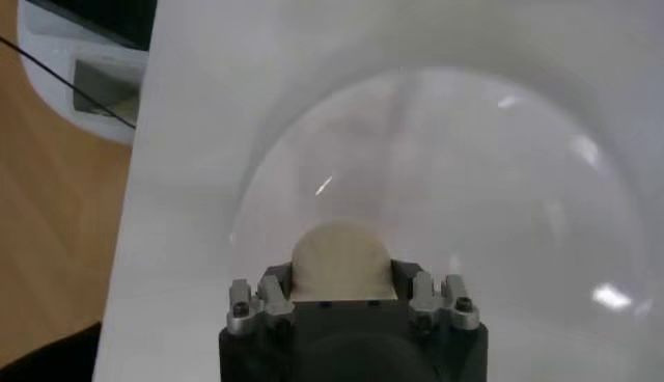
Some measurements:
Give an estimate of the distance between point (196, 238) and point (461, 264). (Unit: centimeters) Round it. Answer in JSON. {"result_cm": 22}
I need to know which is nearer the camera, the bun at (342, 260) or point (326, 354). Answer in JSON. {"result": "point (326, 354)"}
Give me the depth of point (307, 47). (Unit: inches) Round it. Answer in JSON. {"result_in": 11}
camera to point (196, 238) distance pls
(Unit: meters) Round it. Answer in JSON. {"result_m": 0.29}
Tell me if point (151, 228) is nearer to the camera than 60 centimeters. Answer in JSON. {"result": true}
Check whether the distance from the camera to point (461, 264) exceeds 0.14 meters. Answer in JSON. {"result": true}
